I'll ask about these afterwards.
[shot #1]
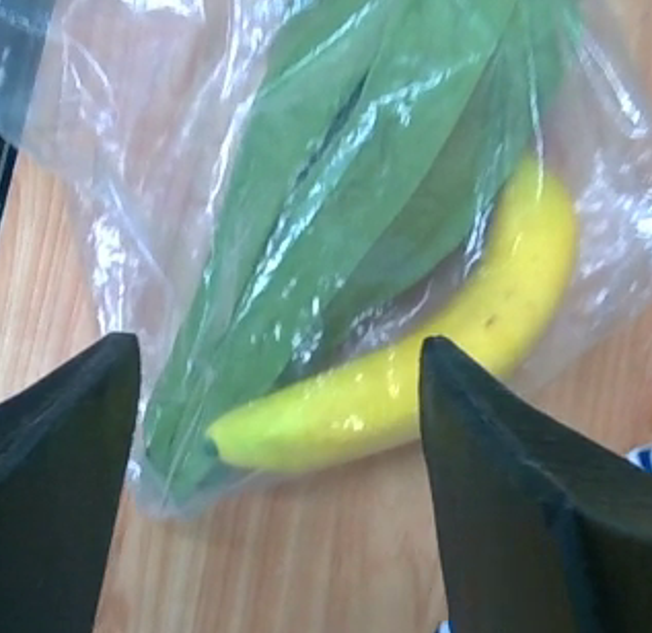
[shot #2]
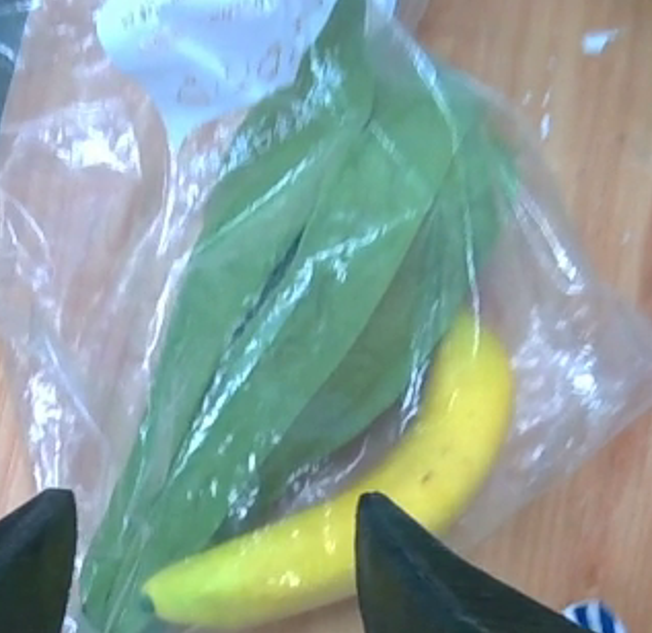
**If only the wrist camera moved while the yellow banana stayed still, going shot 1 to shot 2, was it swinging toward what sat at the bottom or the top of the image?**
the top

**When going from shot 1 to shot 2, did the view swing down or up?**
up

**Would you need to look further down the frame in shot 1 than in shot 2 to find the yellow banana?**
no

